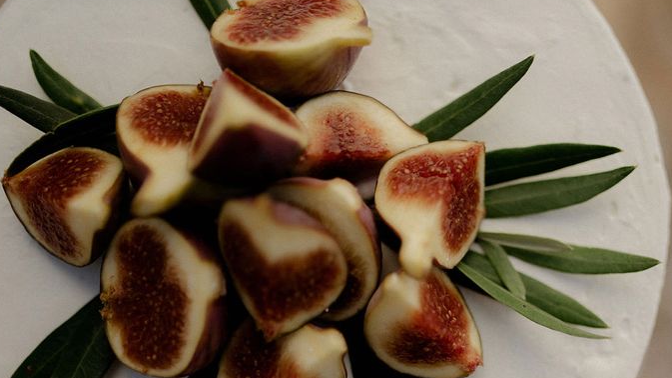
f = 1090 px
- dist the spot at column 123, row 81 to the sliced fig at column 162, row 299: 69 millimetres
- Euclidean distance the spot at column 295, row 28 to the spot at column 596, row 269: 106 millimetres
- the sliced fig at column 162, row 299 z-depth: 290 millimetres
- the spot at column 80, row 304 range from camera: 309 millimetres
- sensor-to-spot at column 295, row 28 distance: 288 millimetres
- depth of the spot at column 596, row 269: 306 millimetres
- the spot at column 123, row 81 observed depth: 313 millimetres
